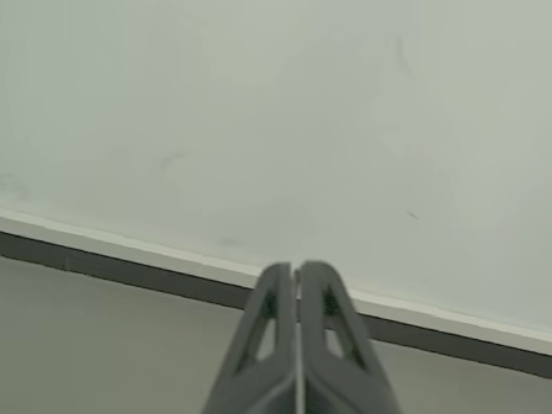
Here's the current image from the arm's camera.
Input: How far is pixel (149, 49) from me, looking through this camera?
Output: around 601 mm
Input: Where along the depth axis is pixel (279, 91), counting from the camera?
Output: around 615 mm
Input: What's the spatial distance between pixel (120, 102) and pixel (129, 104)?
Output: around 11 mm
Input: depth of pixel (201, 185)
Output: around 683 mm
Input: What distance separates pixel (129, 104) from the camera?
Output: around 634 mm
Input: what is distance of pixel (198, 146) to the camera
Output: around 656 mm
